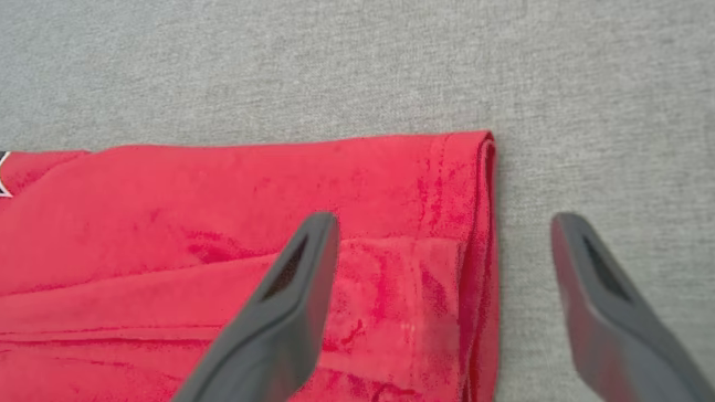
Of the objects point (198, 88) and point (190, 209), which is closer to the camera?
point (190, 209)

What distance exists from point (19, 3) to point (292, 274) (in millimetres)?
377

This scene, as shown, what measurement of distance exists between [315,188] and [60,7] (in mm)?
248

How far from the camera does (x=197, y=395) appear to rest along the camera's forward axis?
71 mm

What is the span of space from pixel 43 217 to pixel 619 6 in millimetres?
240

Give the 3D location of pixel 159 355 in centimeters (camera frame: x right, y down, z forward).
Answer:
(-7.0, 5.5, 20.4)

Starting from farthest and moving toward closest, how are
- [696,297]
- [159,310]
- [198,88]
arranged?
[198,88]
[159,310]
[696,297]

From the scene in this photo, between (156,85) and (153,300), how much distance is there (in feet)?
0.363

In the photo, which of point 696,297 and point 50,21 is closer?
point 696,297

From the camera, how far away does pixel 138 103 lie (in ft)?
0.873

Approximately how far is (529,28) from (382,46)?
0.057 meters

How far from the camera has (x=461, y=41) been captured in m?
0.195

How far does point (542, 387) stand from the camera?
0.145 meters

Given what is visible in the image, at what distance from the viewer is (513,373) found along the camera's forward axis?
0.492ft

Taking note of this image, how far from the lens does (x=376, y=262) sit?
16.5cm

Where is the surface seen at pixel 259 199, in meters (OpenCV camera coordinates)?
(-0.034, -0.001, 0.199)

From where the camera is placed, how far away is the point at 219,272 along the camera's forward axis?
0.632 feet

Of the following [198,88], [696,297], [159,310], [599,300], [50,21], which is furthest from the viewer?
[50,21]

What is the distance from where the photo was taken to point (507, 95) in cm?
17.8

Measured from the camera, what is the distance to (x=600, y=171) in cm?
15.5

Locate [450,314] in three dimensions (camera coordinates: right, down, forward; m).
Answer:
(0.027, 0.032, 0.153)

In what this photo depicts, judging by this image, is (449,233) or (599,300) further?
(449,233)
